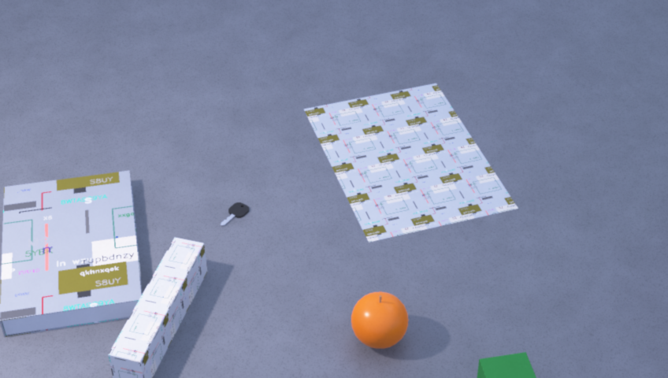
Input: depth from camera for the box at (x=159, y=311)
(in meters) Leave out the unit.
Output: 1.27
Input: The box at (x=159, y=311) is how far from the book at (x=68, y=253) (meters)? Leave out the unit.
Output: 0.17
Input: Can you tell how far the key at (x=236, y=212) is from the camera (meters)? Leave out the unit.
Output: 1.47
